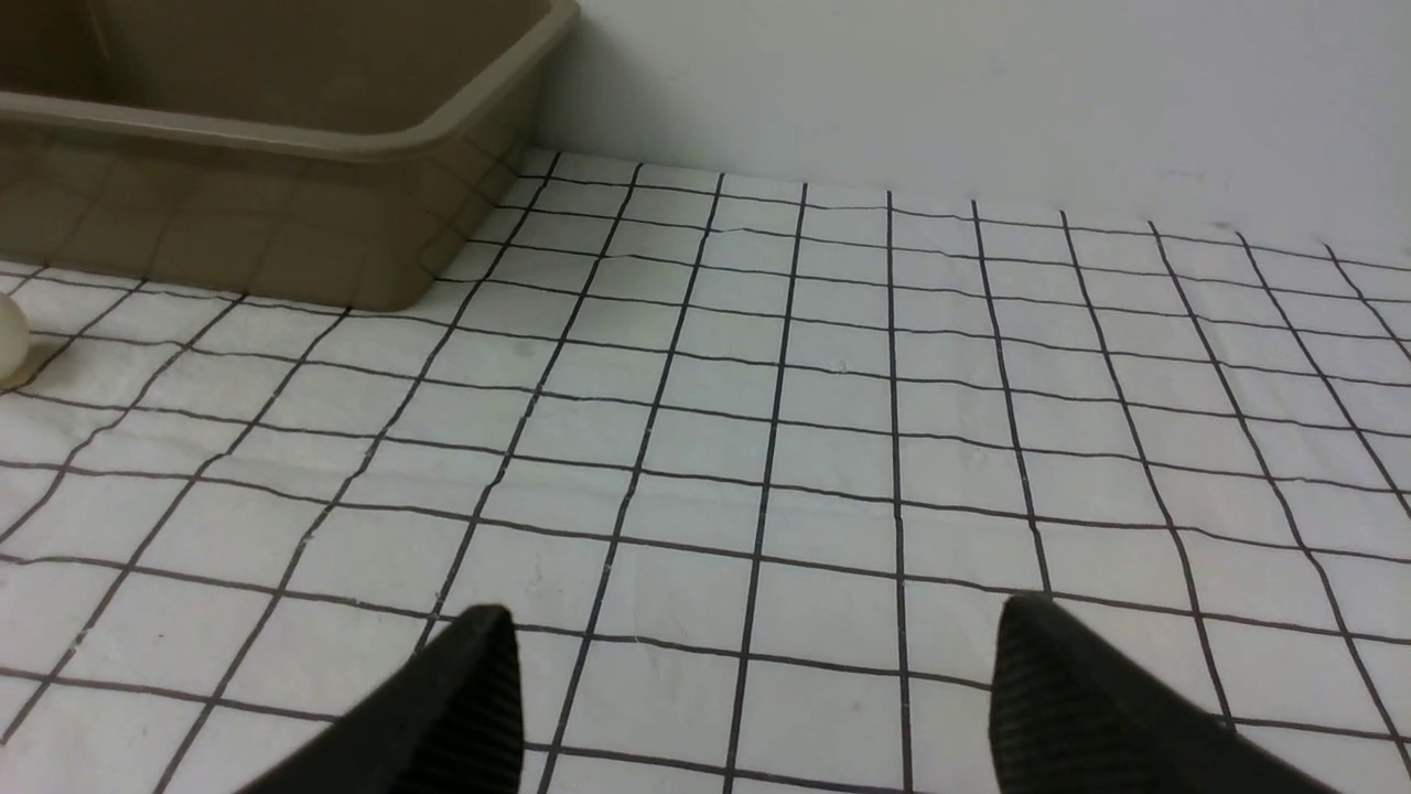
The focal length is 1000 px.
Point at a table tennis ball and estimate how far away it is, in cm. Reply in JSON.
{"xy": [12, 318], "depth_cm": 37.6}
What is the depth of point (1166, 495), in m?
0.37
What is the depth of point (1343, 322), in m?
0.48
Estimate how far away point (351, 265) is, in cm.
42.0
